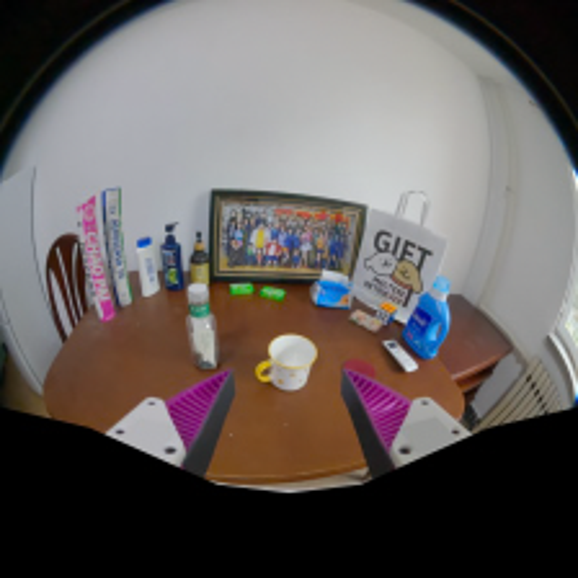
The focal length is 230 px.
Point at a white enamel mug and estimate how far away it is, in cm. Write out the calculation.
Position in the image: (292, 357)
Edge pixels: (276, 387), (296, 336)
Apparent span = √((296 − 276)² + (387 − 336)²) = 55 px
True span ≈ 11.9 cm
Distance = focal length × true span ÷ apparent span = 230 × 11.9 ÷ 55 = 49.8 cm
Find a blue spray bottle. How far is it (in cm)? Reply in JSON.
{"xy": [427, 328], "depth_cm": 55.7}
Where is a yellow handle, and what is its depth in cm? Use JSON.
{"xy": [264, 365], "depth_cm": 42.2}
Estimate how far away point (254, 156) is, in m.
0.727
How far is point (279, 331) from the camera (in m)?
0.629
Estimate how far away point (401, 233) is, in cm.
65.6
